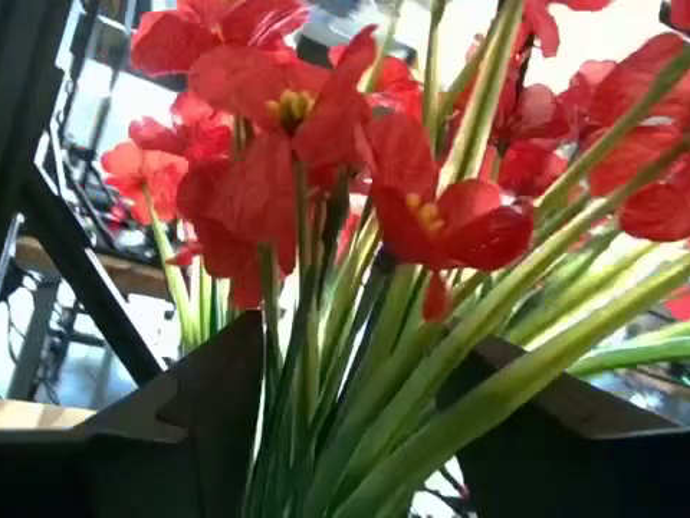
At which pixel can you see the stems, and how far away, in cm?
(431, 389), 9.1 cm

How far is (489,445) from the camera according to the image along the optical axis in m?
0.08

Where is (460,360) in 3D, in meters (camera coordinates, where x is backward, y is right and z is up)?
(-0.088, 0.021, -0.019)

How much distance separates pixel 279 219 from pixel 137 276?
1358 millimetres

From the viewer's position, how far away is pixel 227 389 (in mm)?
71

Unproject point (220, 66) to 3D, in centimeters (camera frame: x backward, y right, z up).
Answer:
(-9.3, -2.6, 3.9)

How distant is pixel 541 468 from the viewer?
65 mm

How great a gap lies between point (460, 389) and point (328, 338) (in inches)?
1.13

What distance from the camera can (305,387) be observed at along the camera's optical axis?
0.323 feet

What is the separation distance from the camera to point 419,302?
0.09 meters

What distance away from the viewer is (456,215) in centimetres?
8.6

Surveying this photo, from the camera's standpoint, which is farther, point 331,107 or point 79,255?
point 79,255

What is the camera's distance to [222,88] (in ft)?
0.30

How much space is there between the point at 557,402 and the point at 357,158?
5.3 cm

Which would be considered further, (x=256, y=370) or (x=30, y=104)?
(x=30, y=104)

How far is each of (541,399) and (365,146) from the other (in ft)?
0.17

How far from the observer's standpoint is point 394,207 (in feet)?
0.29

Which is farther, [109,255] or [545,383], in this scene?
[109,255]
